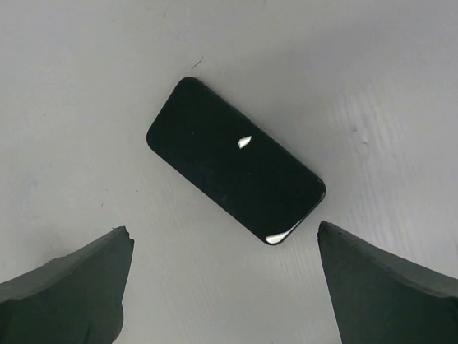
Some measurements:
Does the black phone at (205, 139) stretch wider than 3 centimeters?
Yes

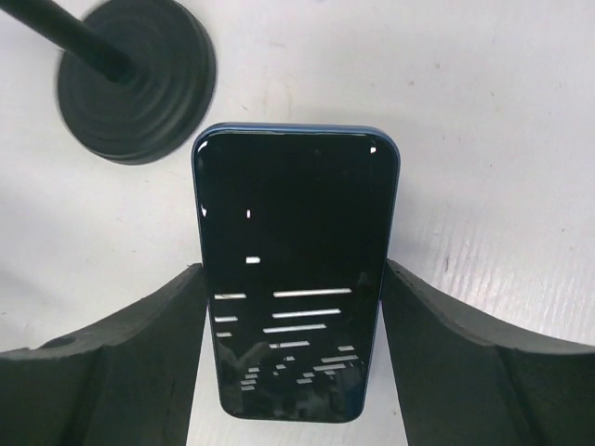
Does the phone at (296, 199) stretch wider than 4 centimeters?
Yes

